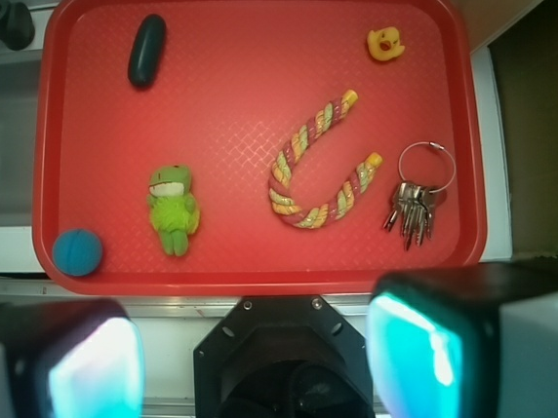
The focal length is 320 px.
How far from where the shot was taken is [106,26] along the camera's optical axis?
29.8cm

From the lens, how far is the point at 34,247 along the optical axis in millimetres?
263

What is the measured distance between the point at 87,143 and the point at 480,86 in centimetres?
39.7

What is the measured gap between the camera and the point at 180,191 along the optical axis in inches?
10.65

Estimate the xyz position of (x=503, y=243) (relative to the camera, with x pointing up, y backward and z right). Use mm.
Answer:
(-34, -318, 222)

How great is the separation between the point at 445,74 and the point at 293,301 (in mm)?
272

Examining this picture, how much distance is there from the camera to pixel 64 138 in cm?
28.6

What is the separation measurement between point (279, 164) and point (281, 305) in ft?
0.41

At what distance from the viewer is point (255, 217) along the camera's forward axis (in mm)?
297

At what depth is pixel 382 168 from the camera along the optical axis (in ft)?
1.02

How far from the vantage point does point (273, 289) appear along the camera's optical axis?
11.00 inches

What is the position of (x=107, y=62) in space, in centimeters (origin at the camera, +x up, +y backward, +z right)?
(14.4, -29.6, -16.7)

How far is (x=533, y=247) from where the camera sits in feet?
0.99

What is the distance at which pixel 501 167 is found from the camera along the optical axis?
12.76 inches

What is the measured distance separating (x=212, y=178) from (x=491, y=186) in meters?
0.27

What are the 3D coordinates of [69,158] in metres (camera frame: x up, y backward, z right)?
(0.048, -0.285, -0.198)

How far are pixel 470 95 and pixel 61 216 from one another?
16.06 inches

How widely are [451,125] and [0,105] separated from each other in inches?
17.78
